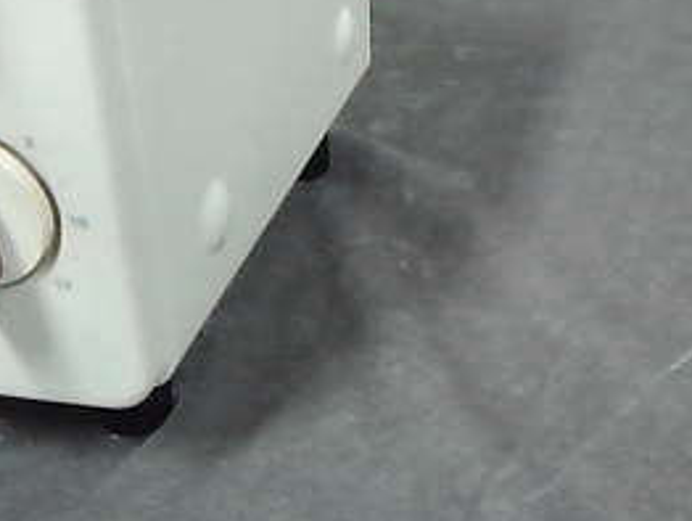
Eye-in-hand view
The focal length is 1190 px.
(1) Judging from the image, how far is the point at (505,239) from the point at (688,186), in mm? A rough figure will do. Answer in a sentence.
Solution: I'd say 78 mm.
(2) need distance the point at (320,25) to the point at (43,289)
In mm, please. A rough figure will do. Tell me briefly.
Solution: 142 mm
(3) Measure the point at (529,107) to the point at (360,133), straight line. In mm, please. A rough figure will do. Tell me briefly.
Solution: 72 mm or so.
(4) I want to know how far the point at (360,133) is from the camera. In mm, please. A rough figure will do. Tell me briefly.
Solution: Somewhere near 462 mm.
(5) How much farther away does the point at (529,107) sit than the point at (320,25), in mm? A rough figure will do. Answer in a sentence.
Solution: Depth difference is 105 mm.
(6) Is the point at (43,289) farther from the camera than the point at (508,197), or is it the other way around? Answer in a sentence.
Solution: The point at (508,197) is the farther one.
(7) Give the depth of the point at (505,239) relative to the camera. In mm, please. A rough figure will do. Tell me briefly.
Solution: 395 mm, roughly.
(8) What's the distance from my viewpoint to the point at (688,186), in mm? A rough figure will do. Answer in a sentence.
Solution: Its depth is about 421 mm.
